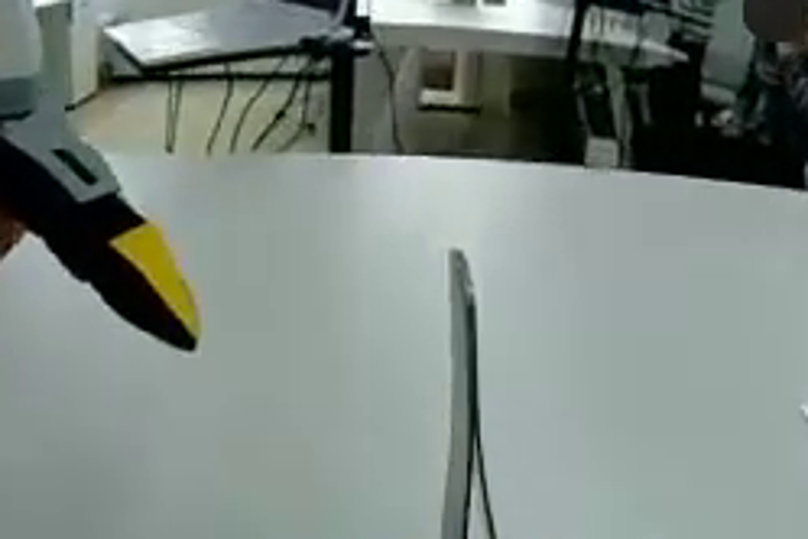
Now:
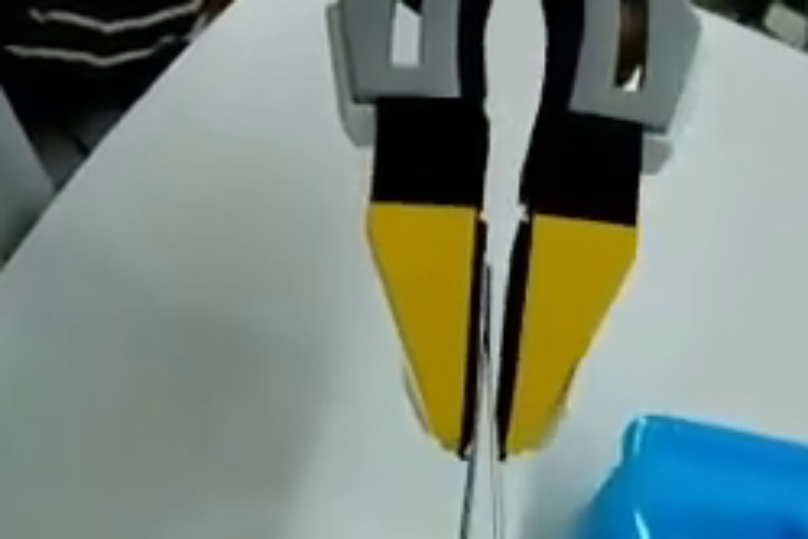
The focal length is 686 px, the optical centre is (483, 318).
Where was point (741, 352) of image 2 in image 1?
[501, 475]
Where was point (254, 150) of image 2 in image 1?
[5, 399]
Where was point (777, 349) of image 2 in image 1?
[546, 460]
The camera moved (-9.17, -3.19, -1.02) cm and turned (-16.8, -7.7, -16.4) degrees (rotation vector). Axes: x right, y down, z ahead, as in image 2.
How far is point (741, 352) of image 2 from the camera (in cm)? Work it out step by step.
In image 1: (501, 475)
Lens distortion: too large to triangulate
Depth ≈ 34.5 cm
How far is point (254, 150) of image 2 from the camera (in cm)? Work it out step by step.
In image 1: (5, 399)
Lens distortion: too large to triangulate
Depth ≈ 35.4 cm
